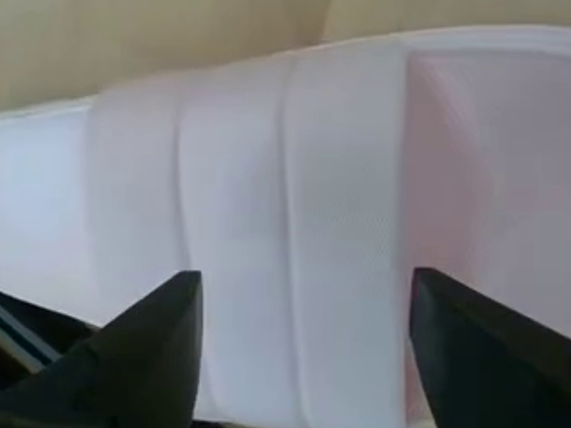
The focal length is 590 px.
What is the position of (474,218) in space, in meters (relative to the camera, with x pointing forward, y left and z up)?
(0.132, -0.041, -0.001)

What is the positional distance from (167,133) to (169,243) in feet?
0.083

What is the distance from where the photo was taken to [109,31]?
202 millimetres

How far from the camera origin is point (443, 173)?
127mm

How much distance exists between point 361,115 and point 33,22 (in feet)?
0.542

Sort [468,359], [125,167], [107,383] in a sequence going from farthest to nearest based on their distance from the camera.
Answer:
[125,167], [468,359], [107,383]

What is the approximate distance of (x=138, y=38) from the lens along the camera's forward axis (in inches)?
7.71

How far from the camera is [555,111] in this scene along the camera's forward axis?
0.119 meters

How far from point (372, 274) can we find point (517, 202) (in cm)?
3.6

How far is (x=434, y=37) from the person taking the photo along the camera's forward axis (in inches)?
5.01

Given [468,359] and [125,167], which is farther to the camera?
[125,167]

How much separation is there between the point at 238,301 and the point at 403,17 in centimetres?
8.3

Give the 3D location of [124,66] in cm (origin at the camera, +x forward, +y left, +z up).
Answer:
(20.3, 5.7, 5.2)

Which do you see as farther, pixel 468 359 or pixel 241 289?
pixel 241 289

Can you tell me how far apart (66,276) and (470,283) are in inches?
5.23

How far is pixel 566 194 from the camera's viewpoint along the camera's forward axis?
0.404ft

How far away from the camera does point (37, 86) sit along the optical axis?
22.9 cm

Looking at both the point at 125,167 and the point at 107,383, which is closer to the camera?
the point at 107,383

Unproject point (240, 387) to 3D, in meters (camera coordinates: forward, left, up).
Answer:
(0.137, 0.011, -0.040)

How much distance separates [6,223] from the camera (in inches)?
8.11

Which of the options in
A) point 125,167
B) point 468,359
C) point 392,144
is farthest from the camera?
point 125,167

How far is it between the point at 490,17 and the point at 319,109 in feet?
0.180

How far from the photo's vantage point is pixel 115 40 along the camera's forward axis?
7.93 inches
